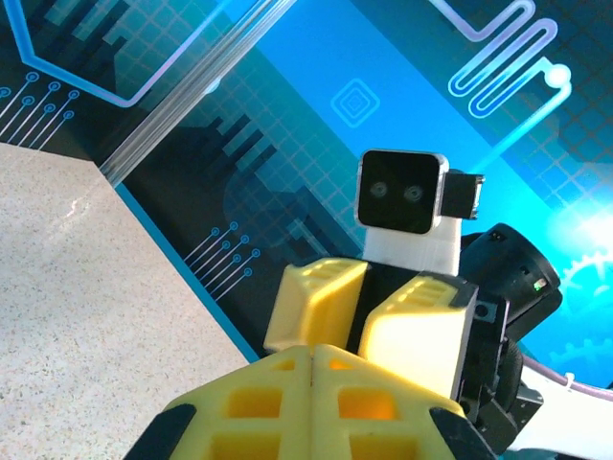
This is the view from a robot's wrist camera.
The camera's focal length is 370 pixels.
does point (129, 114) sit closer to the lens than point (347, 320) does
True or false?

false

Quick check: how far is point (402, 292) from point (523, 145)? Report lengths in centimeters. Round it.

65 centimetres

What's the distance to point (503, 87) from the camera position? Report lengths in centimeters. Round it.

66 centimetres

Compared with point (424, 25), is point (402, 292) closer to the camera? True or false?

true

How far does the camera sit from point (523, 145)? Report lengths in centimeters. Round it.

65 centimetres

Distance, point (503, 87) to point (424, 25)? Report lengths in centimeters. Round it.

18 centimetres

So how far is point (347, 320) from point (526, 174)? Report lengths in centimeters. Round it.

63 centimetres

